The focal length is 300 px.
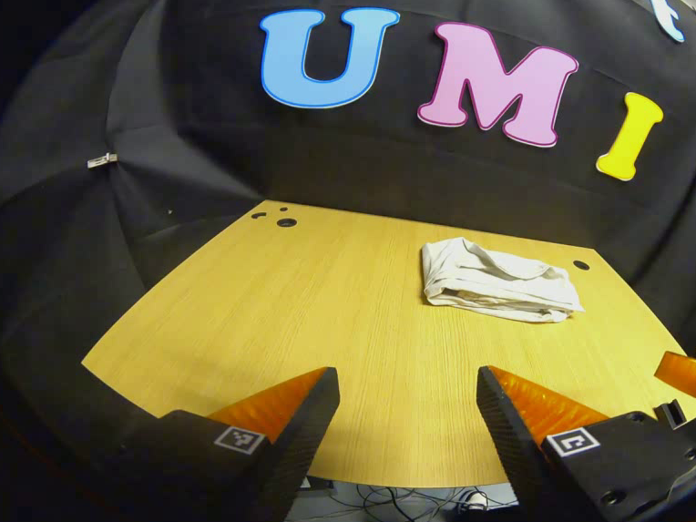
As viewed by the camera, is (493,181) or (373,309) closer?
(373,309)

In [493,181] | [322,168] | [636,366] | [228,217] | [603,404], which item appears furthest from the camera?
[228,217]

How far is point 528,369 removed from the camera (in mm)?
363

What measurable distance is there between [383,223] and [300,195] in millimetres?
275

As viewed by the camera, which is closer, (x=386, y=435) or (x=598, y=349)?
(x=386, y=435)

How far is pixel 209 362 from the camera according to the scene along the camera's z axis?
36.9 centimetres

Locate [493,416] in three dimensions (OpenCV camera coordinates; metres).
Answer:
(0.062, 0.085, 0.106)

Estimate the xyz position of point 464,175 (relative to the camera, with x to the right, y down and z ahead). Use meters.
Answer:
(0.289, -0.248, 0.668)

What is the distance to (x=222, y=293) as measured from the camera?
19.85 inches

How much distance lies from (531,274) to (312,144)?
64.4 cm

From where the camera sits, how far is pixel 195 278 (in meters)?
0.534

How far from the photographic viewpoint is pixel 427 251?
646 mm

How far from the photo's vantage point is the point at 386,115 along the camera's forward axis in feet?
1.966

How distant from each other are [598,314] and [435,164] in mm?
577

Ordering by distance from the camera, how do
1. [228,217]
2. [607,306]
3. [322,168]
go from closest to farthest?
[607,306] < [322,168] < [228,217]

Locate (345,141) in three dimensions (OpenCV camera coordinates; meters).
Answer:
(-0.017, -0.336, 0.676)

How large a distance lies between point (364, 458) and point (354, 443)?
2.6 cm

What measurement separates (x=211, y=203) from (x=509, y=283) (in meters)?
0.900

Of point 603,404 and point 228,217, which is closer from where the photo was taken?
point 603,404

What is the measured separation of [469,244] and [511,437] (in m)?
0.584

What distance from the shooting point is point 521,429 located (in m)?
0.079

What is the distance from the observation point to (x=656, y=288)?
0.569 metres

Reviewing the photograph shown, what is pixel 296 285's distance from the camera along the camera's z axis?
54.5 centimetres
